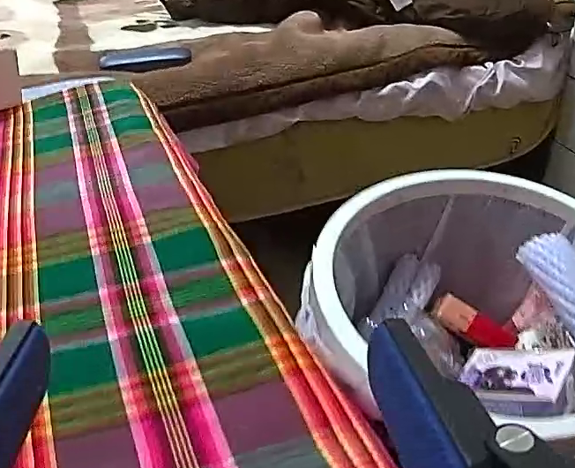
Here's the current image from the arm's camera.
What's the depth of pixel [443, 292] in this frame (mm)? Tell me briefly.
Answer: Looks like 434mm.
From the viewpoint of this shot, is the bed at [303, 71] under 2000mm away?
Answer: Yes.
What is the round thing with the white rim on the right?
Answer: A trash bin
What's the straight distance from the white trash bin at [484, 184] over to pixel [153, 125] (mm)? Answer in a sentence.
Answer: It's about 290mm.
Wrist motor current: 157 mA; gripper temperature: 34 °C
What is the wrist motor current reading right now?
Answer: The wrist motor current is 157 mA.
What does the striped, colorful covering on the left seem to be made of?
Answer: Woven fabric
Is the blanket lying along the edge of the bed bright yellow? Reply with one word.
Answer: Brown
